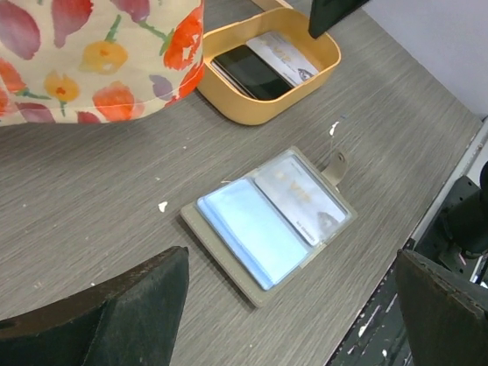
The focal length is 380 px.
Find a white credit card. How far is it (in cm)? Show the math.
Location: (271, 45)
Edge pixels: (259, 36), (307, 78)
Size in pixels = sqrt((307 - 259)^2 + (78 - 36)^2) = 64 px
True size ≈ 8.0 cm
Depth = focal length * true size / size in pixels = 380 * 8.0 / 64 = 47.5 cm
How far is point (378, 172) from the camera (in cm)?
45.8
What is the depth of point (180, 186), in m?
0.336
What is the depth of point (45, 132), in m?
0.307
